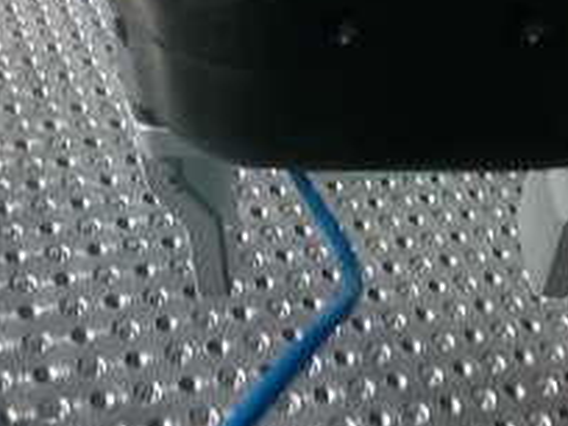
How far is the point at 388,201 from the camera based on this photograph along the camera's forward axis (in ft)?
1.248

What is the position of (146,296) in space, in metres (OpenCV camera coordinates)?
(-0.049, 0.030, 0.304)

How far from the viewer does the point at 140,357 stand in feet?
0.919

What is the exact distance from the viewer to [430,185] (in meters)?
0.398

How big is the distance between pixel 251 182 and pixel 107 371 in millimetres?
125

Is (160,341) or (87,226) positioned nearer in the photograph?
(160,341)

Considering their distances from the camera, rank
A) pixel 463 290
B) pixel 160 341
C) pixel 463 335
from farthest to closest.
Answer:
pixel 463 290 > pixel 463 335 > pixel 160 341

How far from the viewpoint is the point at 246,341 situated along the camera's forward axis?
29.7 centimetres

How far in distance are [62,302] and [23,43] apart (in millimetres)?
184

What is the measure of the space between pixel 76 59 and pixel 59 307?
0.575 ft

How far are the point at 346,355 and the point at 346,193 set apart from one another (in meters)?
0.099

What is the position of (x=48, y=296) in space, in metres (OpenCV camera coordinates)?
(-0.080, 0.029, 0.292)

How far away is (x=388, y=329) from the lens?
1.027 feet

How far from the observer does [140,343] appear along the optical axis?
0.283 metres

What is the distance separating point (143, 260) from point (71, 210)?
0.127 feet

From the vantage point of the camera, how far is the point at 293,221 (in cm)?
35.5

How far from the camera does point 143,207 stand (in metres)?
0.341

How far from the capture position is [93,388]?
26.5cm

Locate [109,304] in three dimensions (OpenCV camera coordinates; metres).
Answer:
(-0.061, 0.032, 0.300)

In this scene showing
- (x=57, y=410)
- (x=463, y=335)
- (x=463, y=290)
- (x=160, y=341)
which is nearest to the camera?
(x=57, y=410)

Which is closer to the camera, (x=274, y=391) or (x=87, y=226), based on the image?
(x=274, y=391)

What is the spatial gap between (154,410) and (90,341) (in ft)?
0.114
